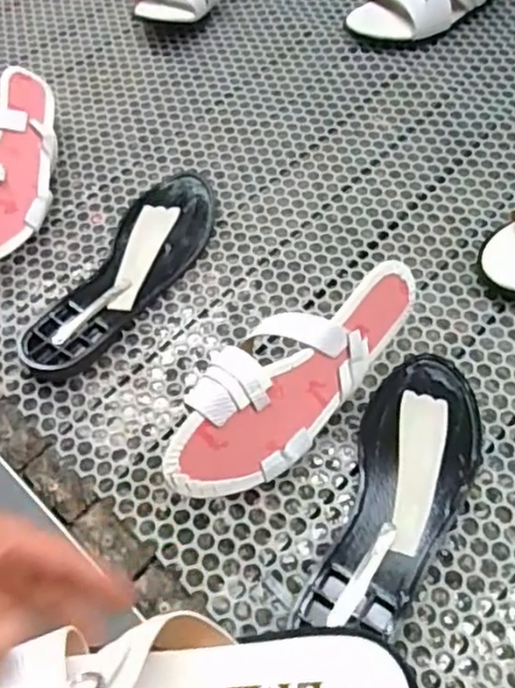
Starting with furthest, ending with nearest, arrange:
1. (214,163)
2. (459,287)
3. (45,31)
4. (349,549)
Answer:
(45,31)
(214,163)
(459,287)
(349,549)

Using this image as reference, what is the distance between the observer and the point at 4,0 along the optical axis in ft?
3.008

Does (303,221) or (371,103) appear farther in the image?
(371,103)

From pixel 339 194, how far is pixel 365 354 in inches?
8.53

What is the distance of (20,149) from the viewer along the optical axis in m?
0.669

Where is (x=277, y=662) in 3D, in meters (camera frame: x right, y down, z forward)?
(0.009, 0.145, 0.315)

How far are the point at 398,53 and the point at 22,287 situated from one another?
0.491 metres

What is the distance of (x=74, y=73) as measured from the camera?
0.821 metres

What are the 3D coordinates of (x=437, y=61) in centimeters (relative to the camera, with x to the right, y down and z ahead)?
(20.5, -32.2, 75.7)

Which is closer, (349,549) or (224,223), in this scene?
(349,549)

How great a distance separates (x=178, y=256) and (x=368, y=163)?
22.1 cm

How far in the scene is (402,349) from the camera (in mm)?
574

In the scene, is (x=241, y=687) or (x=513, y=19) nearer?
(x=241, y=687)

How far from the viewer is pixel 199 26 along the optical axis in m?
0.817

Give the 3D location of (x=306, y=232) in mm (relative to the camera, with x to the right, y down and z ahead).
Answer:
(48, -107, 648)

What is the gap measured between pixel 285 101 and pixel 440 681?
590 millimetres

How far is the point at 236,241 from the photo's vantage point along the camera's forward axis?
2.134 ft

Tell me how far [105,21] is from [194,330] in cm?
49.8

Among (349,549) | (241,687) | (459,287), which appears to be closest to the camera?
(241,687)

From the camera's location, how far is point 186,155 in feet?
2.366

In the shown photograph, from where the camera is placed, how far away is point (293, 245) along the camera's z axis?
0.639 meters

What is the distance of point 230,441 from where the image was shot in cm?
48.4

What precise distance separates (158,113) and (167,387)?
0.366 metres
